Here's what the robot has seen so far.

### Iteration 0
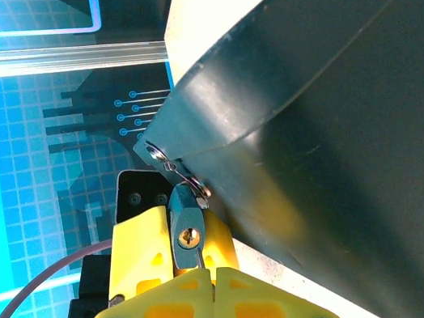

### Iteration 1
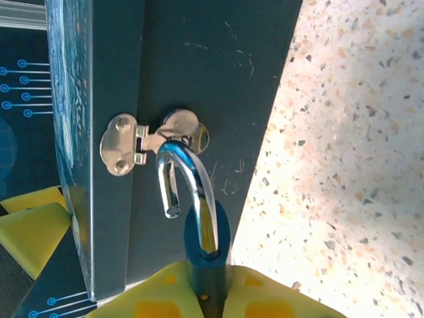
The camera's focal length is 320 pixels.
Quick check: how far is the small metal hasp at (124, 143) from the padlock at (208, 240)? 5 centimeters
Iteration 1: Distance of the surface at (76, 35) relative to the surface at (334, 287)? 12 centimeters
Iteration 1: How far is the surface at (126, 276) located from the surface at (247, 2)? 12 centimeters
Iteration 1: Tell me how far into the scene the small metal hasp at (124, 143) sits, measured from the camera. 11 centimeters
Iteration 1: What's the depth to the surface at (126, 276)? 14 centimeters
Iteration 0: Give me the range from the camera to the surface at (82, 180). 72 centimeters
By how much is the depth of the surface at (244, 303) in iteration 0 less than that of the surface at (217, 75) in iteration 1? 4 centimeters
